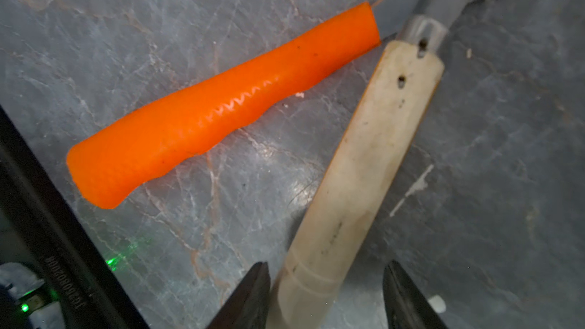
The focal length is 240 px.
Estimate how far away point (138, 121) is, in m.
0.10
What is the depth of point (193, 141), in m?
0.10
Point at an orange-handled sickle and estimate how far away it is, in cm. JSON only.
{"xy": [168, 132], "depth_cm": 10.0}
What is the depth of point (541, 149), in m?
0.09
